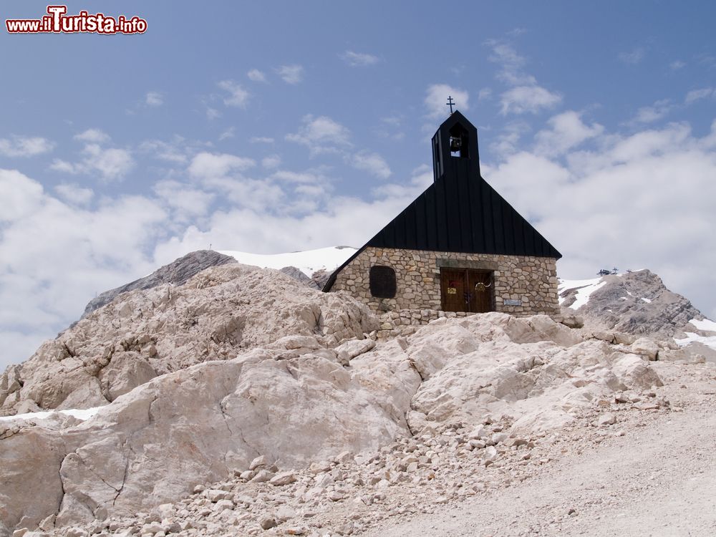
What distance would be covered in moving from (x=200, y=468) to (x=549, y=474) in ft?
14.4

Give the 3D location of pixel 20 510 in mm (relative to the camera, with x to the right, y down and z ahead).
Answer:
(-3968, 2840, 8156)

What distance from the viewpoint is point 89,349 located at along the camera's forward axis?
14117 mm

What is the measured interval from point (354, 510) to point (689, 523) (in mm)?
3349

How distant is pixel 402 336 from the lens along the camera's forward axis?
1434cm

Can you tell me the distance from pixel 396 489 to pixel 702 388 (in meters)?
5.67

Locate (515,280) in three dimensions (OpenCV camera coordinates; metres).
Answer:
(4.98, 0.37, 21.98)

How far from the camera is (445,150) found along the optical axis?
23.4 meters

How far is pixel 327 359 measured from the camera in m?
11.3

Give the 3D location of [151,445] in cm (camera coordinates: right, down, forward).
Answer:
(-270, 231, 905)

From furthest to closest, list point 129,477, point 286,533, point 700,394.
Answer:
1. point 700,394
2. point 129,477
3. point 286,533

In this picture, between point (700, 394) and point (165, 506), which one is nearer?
point (165, 506)

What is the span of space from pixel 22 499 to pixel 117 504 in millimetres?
1121

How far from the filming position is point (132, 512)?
27.0 ft

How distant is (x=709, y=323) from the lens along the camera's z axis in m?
50.3

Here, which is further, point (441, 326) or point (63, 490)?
point (441, 326)

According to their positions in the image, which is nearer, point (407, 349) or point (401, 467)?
point (401, 467)

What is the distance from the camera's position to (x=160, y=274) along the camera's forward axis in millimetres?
54594

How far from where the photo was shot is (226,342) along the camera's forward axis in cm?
1469

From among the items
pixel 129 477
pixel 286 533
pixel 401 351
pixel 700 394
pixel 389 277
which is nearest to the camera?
pixel 286 533

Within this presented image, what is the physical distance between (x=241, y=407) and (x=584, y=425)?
4719mm

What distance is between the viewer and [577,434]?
29.6 feet

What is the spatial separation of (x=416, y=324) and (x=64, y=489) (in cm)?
1060
